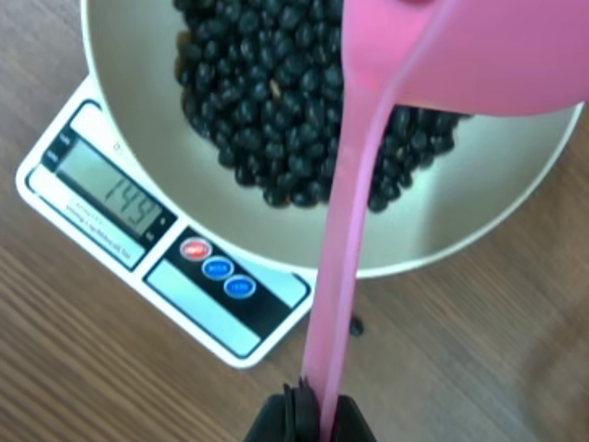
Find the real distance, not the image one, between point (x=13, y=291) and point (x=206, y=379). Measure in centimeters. 11.3 cm
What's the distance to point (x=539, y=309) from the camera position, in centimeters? 29.3 cm
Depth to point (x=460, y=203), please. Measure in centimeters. 20.1 cm
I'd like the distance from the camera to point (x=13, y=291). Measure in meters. 0.283 m
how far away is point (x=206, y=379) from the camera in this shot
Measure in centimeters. 29.4 cm
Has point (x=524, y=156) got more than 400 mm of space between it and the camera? no
